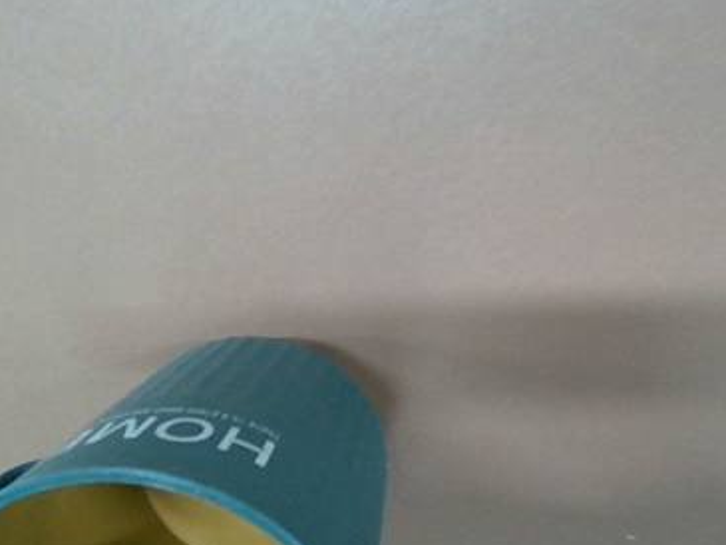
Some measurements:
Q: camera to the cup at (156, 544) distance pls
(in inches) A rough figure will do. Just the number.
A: 8
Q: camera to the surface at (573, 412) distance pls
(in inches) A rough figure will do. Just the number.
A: 9
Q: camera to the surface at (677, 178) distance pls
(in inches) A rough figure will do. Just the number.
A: 8
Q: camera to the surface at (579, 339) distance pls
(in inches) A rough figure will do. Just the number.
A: 9
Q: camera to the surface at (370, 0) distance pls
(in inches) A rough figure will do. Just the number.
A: 8
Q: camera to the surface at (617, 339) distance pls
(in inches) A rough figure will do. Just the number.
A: 9
